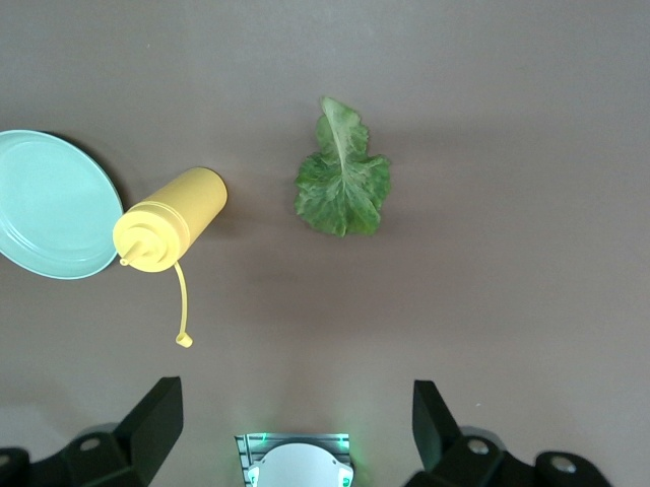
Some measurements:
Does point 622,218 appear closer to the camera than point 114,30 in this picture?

No

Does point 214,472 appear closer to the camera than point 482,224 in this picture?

No

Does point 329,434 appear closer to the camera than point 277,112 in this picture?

No

